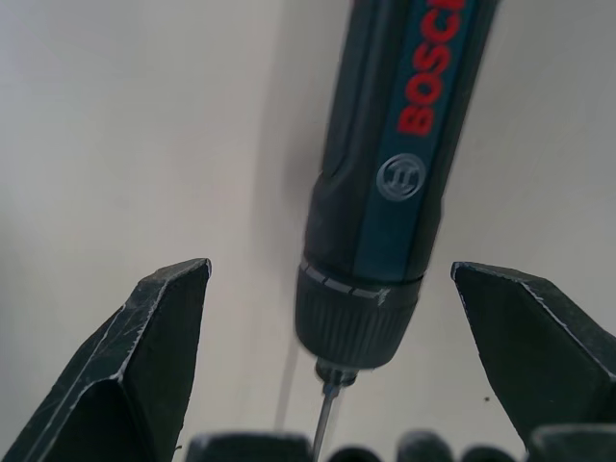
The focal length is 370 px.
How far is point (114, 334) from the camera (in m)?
0.06
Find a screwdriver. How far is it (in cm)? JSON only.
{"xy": [411, 55], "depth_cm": 7.9}
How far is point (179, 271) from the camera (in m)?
0.09
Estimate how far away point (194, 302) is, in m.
0.10
